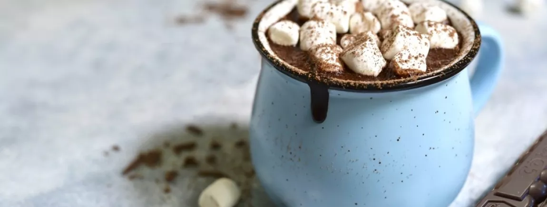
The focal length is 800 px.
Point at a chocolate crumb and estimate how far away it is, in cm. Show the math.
Position in the image: (145, 160)
Endpoints: (122, 172), (161, 153)
Span in the image = sqrt((161 - 122)^2 + (172 - 153)^2) = 43 px
Physical span: about 1.9 cm
Distance from the camera = focal length * physical span / span in the image = 800 * 1.9 / 43 = 35.3 cm
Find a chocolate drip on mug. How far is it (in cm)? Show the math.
Position in the image: (319, 102)
Endpoints: (317, 83), (320, 123)
Span in the image = sqrt((320 - 317)^2 + (123 - 83)^2) = 40 px
Physical span: about 1.3 cm
Distance from the camera = focal length * physical span / span in the image = 800 * 1.3 / 40 = 26.0 cm
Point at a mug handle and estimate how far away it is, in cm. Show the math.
Position in the image: (486, 66)
Endpoints: (477, 114), (493, 29)
Span in the image = sqrt((493 - 477)^2 + (114 - 29)^2) = 86 px
Physical span: about 3.5 cm
Distance from the camera = focal length * physical span / span in the image = 800 * 3.5 / 86 = 32.6 cm
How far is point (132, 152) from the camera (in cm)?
35.7
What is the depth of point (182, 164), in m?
0.350
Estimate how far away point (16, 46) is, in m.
0.445
